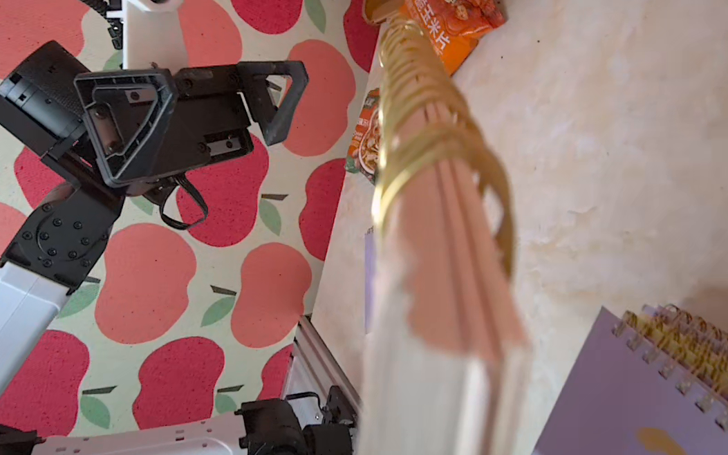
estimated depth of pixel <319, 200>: 873 millimetres
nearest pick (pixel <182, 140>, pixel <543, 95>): pixel <182, 140>
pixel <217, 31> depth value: 747 millimetres
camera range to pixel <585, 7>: 371 millimetres
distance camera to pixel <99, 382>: 806 millimetres
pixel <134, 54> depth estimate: 331 millimetres
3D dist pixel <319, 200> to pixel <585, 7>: 581 millimetres
